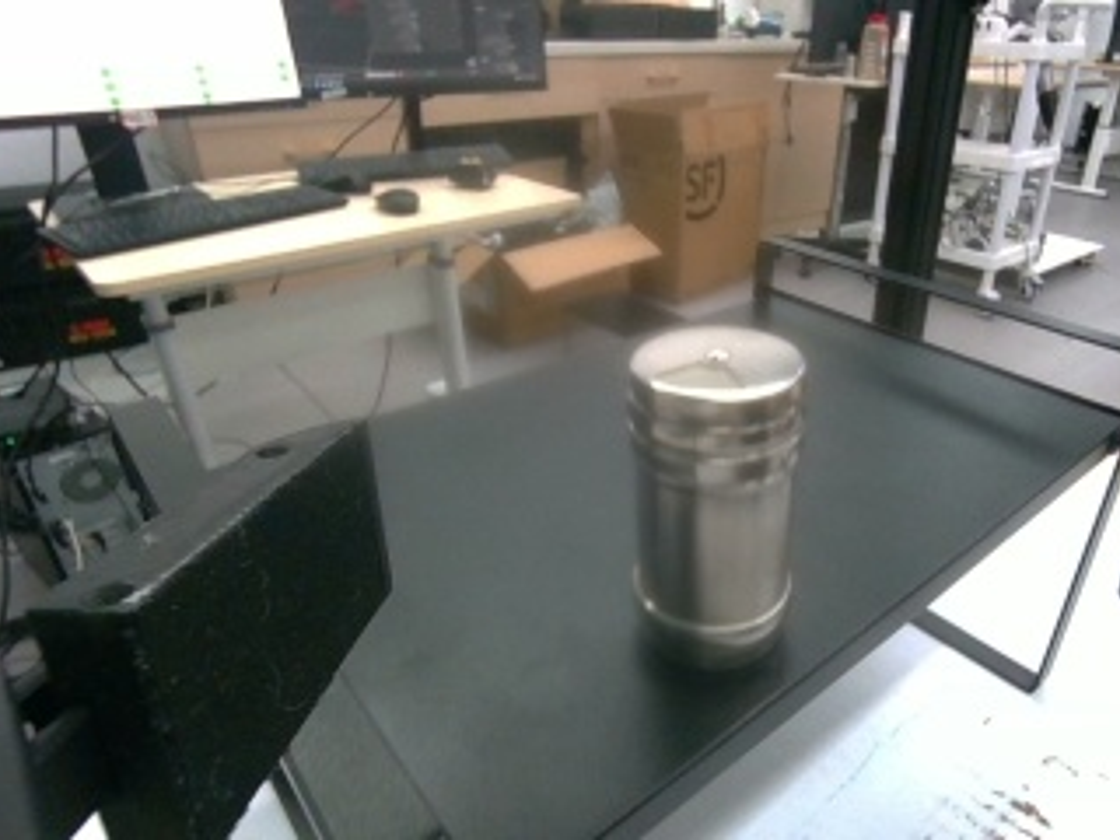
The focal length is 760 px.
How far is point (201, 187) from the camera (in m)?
1.43
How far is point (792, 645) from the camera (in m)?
0.20
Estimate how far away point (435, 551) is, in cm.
23.6
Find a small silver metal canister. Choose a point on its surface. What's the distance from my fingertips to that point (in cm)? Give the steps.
Where the fingertips would meet: pixel (741, 471), depth ≈ 11.4 cm
Small silver metal canister: pixel (715, 376), depth ≈ 16.4 cm
Forward = object depth − fingertip depth = 16.4 − 11.4 = 5.0 cm
Right of the fingertips ≈ -0.1 cm
Down from the fingertips ≈ -1.7 cm
Total distance = √(forward² + right² + down²) = √(5.0² + (-0.1)² + (-1.7)²) = 5.3 cm
